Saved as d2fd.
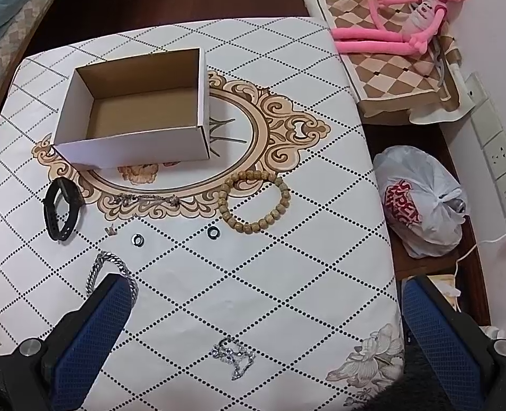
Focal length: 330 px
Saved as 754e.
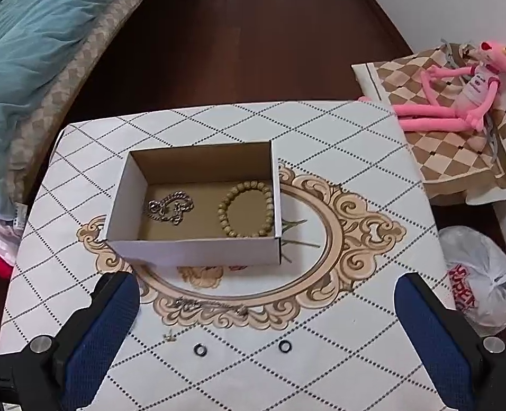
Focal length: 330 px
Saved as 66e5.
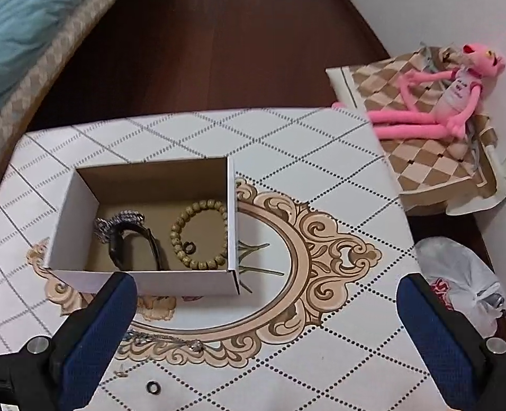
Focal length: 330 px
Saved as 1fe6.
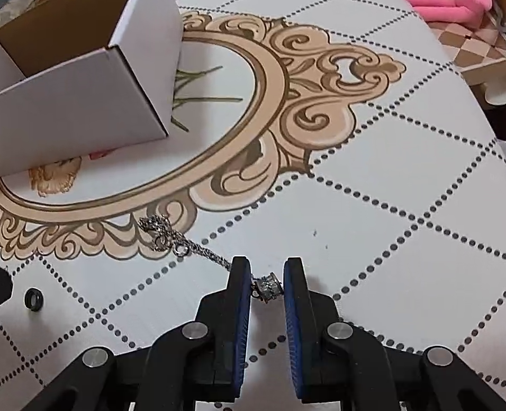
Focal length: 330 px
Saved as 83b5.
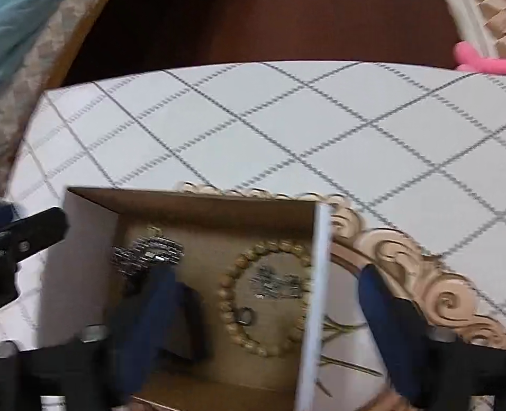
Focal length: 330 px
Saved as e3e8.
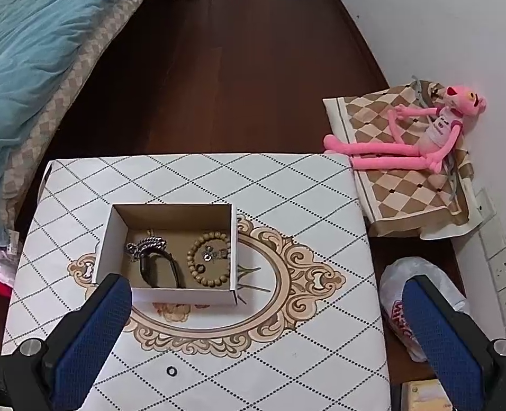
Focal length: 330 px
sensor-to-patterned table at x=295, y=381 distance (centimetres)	37.7
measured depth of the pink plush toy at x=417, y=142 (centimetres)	86.0
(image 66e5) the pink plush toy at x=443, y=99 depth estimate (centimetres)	68.3
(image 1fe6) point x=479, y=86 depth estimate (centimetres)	45.4
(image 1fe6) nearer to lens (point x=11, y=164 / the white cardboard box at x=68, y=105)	white cardboard box at x=68, y=105
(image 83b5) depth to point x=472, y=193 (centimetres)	20.4
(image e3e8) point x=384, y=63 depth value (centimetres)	128.6
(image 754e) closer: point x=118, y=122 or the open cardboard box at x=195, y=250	open cardboard box at x=195, y=250
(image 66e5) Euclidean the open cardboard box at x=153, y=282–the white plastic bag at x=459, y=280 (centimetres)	63.1
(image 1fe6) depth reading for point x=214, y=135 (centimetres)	18.3
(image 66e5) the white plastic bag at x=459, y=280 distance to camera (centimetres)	59.7
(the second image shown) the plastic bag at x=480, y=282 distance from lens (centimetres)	56.1
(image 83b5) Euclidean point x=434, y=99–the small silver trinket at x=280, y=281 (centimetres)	19.2
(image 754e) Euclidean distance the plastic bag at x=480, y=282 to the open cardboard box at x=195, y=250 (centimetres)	60.4
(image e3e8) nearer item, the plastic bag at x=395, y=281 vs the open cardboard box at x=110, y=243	open cardboard box
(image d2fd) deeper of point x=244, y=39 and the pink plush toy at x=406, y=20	pink plush toy at x=406, y=20
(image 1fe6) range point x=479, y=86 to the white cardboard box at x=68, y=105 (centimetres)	61.2
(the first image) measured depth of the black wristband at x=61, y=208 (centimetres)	37.1
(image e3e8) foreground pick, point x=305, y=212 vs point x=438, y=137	point x=305, y=212
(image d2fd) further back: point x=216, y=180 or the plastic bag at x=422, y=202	plastic bag at x=422, y=202
